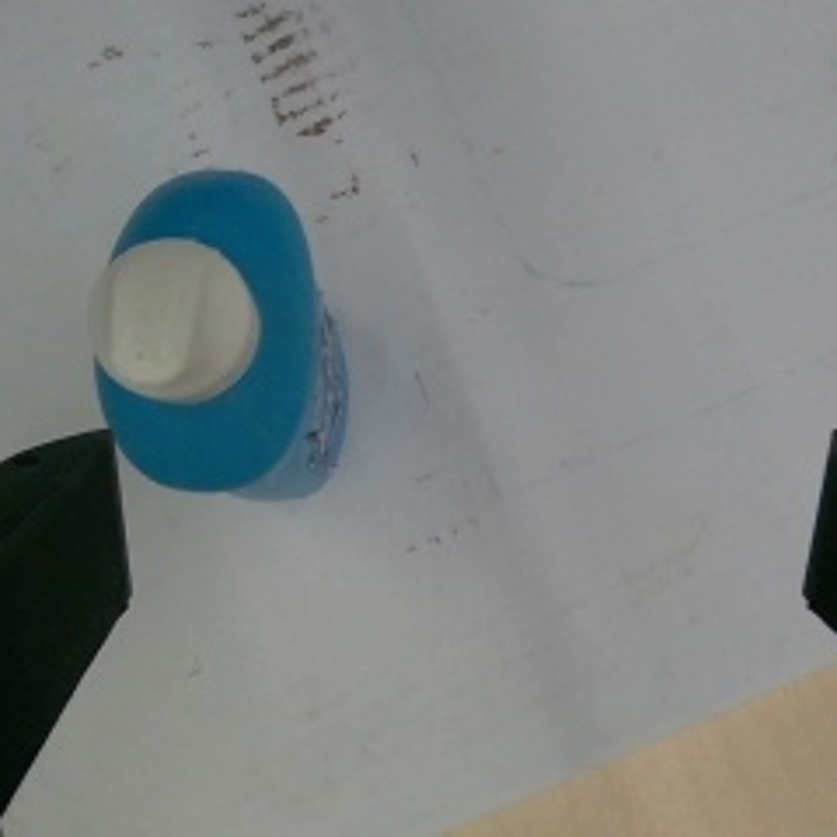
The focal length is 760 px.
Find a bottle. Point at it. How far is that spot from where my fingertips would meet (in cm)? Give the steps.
Where the fingertips would meet: at (456, 462), depth ≈ 11.2 cm
Bottle: at (214, 357), depth ≈ 14.7 cm
Ahead = object depth - fingertip depth = 14.7 - 11.2 = 3.5 cm
Right of the fingertips ≈ -4.4 cm
Down from the fingertips ≈ -1.8 cm
Distance = sqrt(ahead^2 + right^2 + down^2) = sqrt(3.5^2 + (-4.4)^2 + (-1.8)^2) = 5.9 cm
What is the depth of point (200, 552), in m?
0.33
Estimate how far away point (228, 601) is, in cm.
33.1
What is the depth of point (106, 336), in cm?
14.3
